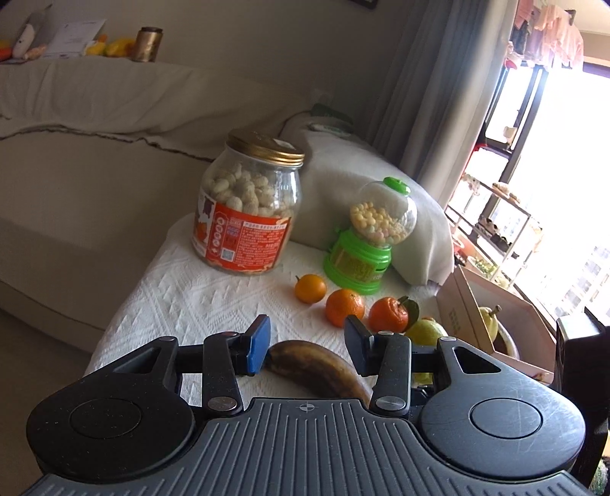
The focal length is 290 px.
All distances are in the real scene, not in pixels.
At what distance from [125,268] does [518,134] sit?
299.5 centimetres

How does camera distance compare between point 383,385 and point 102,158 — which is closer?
point 383,385

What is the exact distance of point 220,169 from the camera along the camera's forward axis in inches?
10.76

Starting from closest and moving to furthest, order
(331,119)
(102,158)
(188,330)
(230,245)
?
(188,330)
(230,245)
(102,158)
(331,119)

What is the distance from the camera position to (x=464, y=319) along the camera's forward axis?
12.35 inches

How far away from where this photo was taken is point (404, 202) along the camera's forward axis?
0.325 metres

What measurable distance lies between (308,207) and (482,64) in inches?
20.05

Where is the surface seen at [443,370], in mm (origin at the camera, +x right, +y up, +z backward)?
(41, -35, -72)

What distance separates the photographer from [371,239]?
341mm

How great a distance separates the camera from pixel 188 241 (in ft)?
1.066

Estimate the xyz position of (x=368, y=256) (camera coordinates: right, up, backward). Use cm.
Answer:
(7.7, -0.6, -34.4)

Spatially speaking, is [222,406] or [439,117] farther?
[439,117]

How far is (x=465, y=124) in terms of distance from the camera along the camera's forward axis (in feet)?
1.630

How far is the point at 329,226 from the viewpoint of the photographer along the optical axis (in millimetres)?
394

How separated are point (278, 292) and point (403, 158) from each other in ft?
1.549

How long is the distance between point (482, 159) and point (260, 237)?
10.136ft

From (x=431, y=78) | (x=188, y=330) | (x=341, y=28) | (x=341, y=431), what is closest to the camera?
(x=341, y=431)

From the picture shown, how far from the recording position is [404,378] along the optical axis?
7.1 centimetres

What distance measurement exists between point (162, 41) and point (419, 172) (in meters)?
1.086

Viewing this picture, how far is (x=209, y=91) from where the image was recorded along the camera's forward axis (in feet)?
2.588

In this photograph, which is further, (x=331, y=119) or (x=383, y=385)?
(x=331, y=119)

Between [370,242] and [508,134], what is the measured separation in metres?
2.671

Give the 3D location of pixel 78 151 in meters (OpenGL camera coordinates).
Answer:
(-0.628, 0.278, -0.564)
